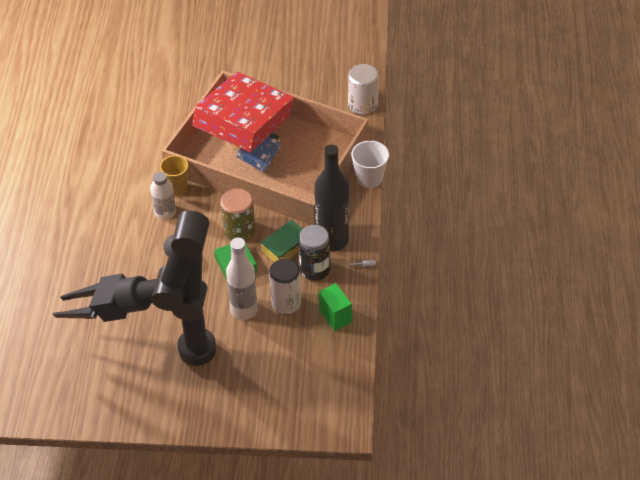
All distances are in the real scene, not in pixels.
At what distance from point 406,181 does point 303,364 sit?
1.495 meters

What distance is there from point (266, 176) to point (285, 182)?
50 millimetres

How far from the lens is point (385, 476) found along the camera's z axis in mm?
3538

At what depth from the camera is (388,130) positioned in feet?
14.251

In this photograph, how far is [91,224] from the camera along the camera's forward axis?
3064mm

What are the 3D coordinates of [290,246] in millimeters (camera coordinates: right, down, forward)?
(-67, 15, 2971)

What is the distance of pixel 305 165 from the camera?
3168 millimetres

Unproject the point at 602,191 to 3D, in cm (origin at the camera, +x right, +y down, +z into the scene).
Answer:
(89.4, -15.4, 416.4)

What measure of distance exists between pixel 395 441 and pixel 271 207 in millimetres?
883

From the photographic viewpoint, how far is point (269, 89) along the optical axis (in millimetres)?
3180

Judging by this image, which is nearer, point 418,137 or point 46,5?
point 46,5

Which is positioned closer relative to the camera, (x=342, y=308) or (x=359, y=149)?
(x=342, y=308)

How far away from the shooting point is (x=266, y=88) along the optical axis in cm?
318.1

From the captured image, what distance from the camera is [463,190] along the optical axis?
13.695 ft

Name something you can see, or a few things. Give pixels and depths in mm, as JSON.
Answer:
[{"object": "box", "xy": [243, 111], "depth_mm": 3083}, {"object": "can", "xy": [238, 214], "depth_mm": 2944}]

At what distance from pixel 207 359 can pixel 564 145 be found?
1.899 meters

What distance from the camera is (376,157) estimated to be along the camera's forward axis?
10.259 feet

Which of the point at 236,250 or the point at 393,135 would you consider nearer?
the point at 236,250
